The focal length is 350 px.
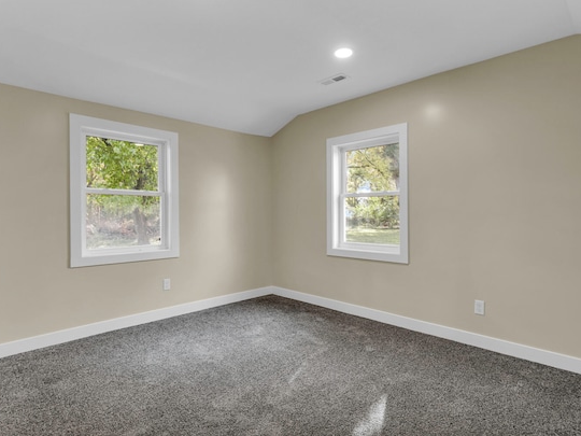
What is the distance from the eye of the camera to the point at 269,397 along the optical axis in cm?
228

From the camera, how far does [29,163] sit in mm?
3111

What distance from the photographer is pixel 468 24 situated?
2.45m

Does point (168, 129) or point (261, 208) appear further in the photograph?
point (261, 208)

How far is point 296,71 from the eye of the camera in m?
3.30

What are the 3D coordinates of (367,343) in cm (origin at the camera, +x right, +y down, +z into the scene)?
(70, 114, 318)

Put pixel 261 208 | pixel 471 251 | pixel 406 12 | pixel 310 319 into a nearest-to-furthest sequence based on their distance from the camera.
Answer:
pixel 406 12 < pixel 471 251 < pixel 310 319 < pixel 261 208

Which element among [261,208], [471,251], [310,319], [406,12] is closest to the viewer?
[406,12]

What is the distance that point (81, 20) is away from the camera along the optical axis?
238cm

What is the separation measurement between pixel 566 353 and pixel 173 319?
3644mm

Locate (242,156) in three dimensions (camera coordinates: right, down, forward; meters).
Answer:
(-0.64, -0.82, 4.75)

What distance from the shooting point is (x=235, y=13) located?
7.58 feet

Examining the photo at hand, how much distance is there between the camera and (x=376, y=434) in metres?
1.89

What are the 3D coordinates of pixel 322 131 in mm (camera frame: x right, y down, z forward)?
(396, -1070, 4394)

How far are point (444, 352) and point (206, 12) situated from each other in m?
3.15

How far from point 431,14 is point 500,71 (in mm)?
1040

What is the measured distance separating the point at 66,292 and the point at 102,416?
64.8 inches

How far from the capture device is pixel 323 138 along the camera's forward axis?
438 cm

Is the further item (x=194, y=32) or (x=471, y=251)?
(x=471, y=251)

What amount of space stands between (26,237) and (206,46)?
2.25m

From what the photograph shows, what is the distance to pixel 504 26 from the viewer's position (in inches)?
97.4

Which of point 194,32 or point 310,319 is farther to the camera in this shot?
point 310,319

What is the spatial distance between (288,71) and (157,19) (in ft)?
4.18
